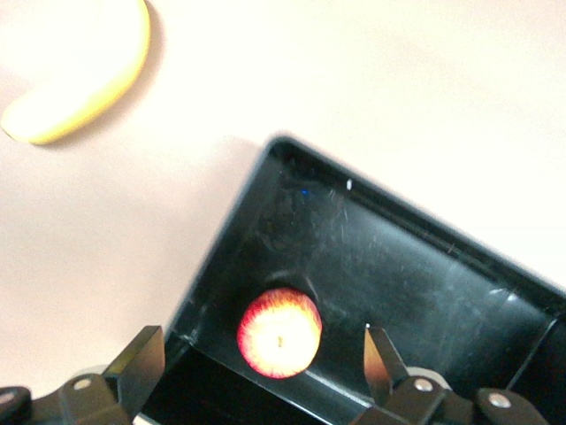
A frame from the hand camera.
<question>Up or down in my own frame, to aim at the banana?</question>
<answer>Up.</answer>
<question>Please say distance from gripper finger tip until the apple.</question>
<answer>~11.7 cm.</answer>
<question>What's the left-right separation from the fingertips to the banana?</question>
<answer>21.3 cm to the left.</answer>
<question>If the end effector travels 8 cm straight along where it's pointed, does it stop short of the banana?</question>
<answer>Yes.</answer>
